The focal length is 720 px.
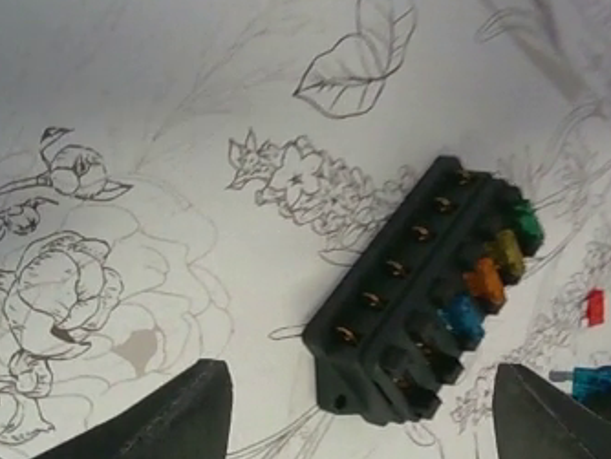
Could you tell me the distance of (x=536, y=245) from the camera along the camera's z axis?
266 mm

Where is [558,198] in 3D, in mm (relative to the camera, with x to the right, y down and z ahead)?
(122, -15, 337)

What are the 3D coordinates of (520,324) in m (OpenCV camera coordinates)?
(0.100, 0.044, 0.325)

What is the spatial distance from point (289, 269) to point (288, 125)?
4.5 cm

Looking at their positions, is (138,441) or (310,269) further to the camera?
(310,269)

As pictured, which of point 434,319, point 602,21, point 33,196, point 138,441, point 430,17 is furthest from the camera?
point 602,21

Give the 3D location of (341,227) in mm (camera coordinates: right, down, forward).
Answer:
(12, 0, 245)

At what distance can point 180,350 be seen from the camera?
0.21m

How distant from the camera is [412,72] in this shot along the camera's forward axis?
26.3 centimetres

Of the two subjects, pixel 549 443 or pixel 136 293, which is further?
pixel 136 293

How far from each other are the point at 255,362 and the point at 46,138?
9.1cm

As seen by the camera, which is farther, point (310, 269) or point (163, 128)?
point (310, 269)

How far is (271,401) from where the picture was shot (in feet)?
0.76

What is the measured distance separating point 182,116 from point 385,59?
0.08 metres

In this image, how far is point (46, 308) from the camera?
182 millimetres

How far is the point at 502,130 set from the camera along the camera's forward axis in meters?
0.30

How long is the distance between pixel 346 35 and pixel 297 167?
0.156 ft

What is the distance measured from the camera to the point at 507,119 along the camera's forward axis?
0.30 m

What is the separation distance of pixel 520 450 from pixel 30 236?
0.12 m

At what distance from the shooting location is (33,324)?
0.18 metres

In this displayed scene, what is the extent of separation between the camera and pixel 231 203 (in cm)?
21.6

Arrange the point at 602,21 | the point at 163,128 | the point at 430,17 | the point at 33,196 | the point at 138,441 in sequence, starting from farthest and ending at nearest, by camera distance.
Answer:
1. the point at 602,21
2. the point at 430,17
3. the point at 163,128
4. the point at 33,196
5. the point at 138,441

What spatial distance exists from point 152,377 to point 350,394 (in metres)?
0.07
